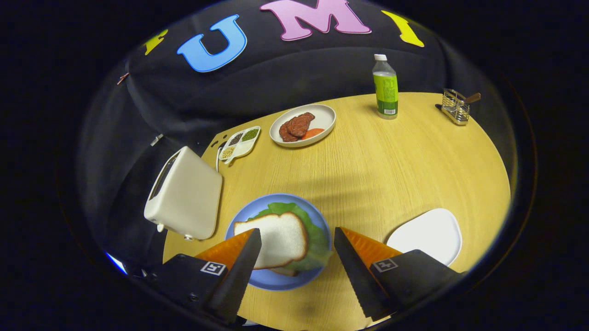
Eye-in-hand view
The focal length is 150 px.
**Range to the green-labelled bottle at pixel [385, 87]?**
25.6 centimeters

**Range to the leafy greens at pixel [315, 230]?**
20.9 centimeters

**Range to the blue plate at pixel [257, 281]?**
17.8 centimeters

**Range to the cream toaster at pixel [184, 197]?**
23.9 centimeters

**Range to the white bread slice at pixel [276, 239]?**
20.6 centimeters

